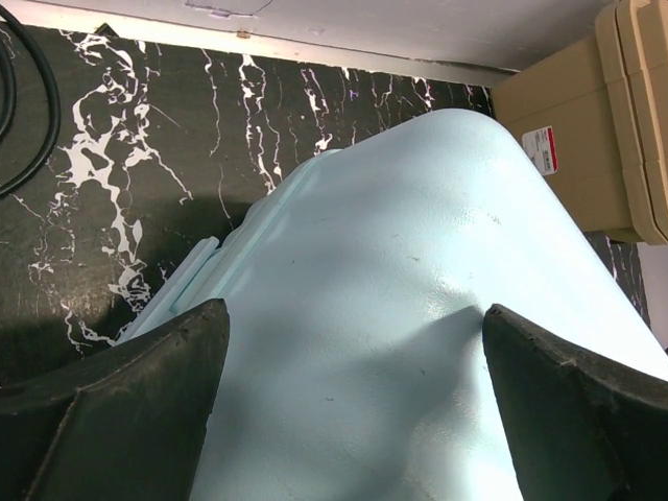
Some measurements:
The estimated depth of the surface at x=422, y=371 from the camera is 14.5 cm.
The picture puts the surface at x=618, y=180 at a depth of 44.9 cm.
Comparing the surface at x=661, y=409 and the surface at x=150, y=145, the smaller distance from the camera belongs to the surface at x=661, y=409.
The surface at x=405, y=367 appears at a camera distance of 14.5 cm.
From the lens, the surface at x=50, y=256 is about 29.5 cm away.
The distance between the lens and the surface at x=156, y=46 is 34.7 cm.
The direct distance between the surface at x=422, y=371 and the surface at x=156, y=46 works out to 32.3 cm.
